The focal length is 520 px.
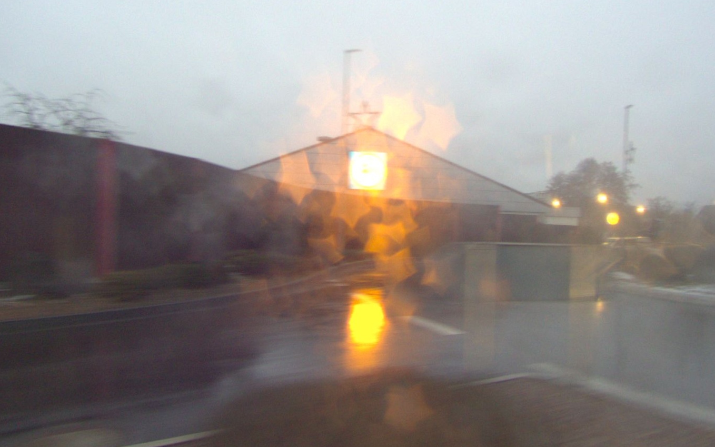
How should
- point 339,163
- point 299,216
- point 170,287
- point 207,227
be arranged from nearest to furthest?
point 170,287 < point 207,227 < point 299,216 < point 339,163

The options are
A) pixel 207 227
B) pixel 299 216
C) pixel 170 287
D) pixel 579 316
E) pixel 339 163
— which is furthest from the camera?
pixel 339 163

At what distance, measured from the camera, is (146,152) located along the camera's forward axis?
1156cm

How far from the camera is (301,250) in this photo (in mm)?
17721

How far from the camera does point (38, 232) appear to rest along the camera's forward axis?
31.2 ft

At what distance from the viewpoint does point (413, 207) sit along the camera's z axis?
1152 inches

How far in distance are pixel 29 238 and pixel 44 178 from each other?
3.75ft

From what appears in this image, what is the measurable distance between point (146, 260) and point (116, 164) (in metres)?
2.26

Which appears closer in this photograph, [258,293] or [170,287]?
[170,287]

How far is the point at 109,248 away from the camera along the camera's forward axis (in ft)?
35.2

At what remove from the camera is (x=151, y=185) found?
34.0 ft

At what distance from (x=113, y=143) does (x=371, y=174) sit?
25043mm

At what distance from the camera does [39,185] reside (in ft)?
31.2

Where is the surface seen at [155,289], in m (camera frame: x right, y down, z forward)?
(-3.79, 1.18, 9.44)

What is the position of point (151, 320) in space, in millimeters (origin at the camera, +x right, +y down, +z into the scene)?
(-3994, 1815, 9722)

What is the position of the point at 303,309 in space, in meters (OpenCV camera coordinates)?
(-1.74, 2.64, 16.30)

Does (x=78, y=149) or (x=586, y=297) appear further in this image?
(x=78, y=149)

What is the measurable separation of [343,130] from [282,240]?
21.3 meters

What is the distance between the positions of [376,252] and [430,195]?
44.5 feet

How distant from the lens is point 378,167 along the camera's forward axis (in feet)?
115

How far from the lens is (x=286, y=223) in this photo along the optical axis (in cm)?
1769

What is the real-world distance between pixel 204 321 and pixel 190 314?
26.6 inches

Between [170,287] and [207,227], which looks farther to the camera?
[207,227]
